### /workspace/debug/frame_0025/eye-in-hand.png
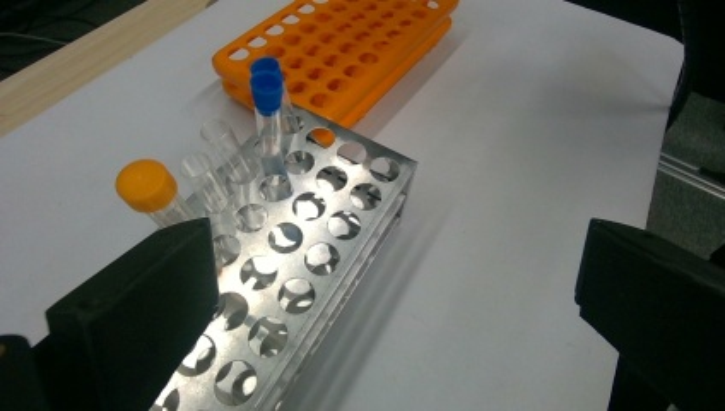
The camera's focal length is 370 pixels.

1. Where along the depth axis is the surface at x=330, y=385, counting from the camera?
Maybe 23.2 centimeters.
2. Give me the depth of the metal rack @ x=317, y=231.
20.4 centimeters from the camera.
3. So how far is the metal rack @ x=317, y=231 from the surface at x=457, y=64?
Somewhere around 28.8 centimeters.
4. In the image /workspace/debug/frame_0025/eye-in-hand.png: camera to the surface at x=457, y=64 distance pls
The surface at x=457, y=64 sits about 40.1 centimeters away.
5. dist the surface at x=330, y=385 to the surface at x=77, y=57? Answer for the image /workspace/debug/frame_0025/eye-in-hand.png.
Straight line: 43.4 centimeters.
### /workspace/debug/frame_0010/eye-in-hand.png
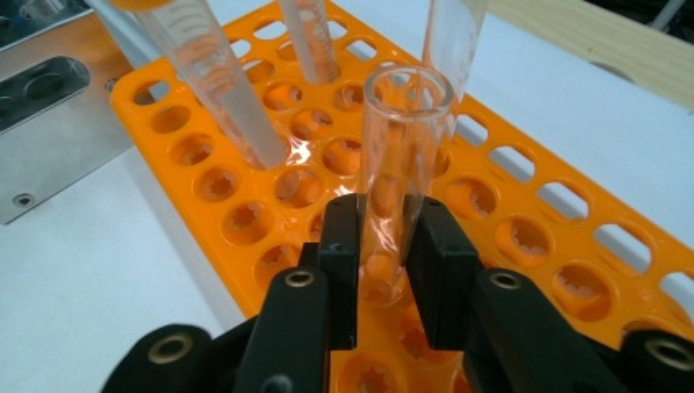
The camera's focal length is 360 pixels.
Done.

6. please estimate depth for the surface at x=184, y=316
Roughly 15.9 centimeters.
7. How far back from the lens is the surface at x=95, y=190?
It's roughly 19.8 centimeters from the lens.
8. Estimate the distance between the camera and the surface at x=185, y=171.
It's about 14.0 centimeters away.
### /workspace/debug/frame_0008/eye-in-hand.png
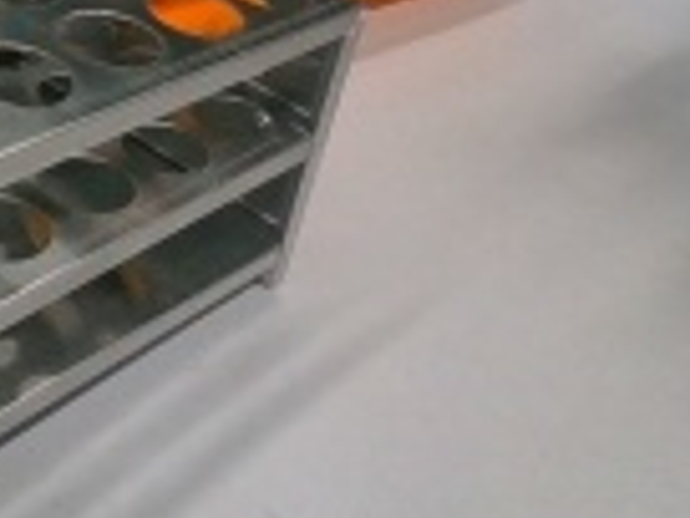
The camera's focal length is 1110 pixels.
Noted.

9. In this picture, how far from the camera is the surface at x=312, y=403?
Roughly 24.2 centimeters from the viewpoint.
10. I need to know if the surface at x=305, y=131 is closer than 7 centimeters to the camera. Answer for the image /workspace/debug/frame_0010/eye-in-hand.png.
No.
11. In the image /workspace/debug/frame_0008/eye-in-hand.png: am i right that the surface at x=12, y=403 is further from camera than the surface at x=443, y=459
No.
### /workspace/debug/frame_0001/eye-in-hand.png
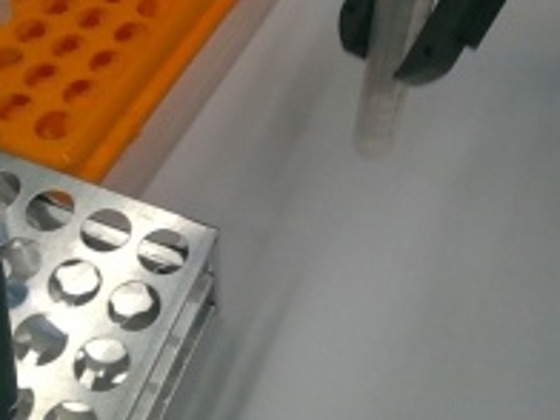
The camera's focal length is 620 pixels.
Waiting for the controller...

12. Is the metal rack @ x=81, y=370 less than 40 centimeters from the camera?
Yes.
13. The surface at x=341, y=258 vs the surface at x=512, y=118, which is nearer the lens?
The closer one is the surface at x=341, y=258.
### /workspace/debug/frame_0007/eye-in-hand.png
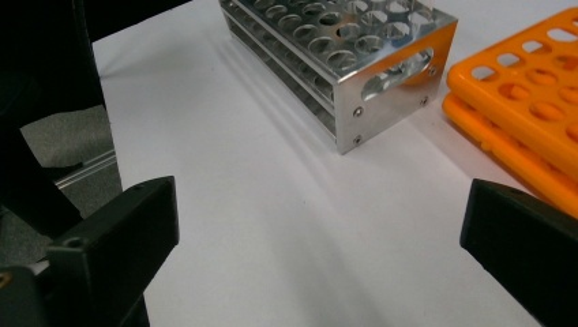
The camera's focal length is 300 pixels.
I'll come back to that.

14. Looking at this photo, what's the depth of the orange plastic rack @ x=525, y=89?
Around 18.9 centimeters.
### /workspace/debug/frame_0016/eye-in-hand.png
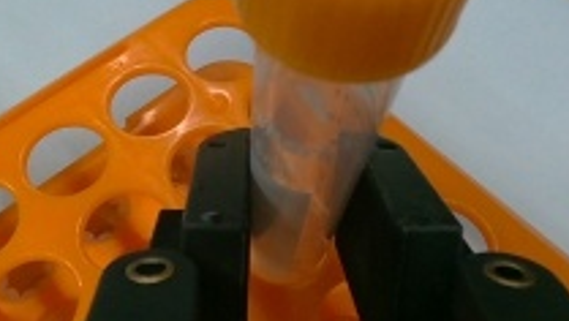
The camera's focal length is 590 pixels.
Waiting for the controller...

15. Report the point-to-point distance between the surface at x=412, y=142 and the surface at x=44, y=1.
Best guess: 15.7 centimeters.
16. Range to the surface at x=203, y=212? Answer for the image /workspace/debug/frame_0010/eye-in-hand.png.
It's 13.1 centimeters away.
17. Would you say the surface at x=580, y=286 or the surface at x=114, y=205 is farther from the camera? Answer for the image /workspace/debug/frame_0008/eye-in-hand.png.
The surface at x=580, y=286 is further away.
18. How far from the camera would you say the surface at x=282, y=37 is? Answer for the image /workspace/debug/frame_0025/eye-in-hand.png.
Depth: 33.1 centimeters.
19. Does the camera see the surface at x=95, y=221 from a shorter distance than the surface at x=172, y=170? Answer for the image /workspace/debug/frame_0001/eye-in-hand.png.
Yes.
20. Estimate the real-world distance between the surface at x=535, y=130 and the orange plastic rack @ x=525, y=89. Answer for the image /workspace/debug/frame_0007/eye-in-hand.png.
It's about 3.5 centimeters.
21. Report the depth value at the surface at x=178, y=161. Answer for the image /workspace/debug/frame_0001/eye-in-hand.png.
Around 33.7 centimeters.
